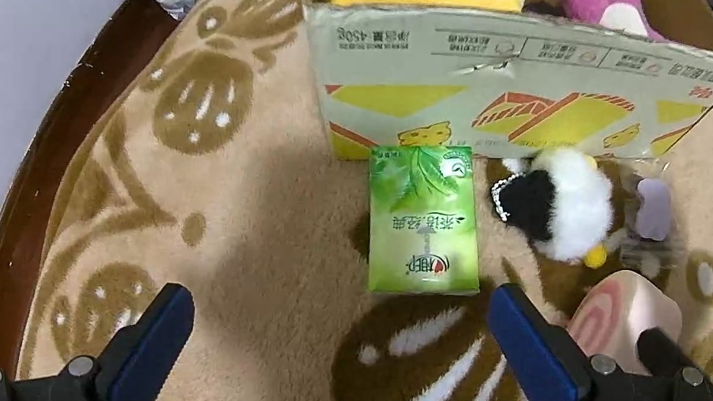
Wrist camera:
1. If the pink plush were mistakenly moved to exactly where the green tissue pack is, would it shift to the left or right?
Left
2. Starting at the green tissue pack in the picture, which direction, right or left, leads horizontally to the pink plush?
Right
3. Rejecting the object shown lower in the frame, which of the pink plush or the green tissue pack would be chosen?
The pink plush
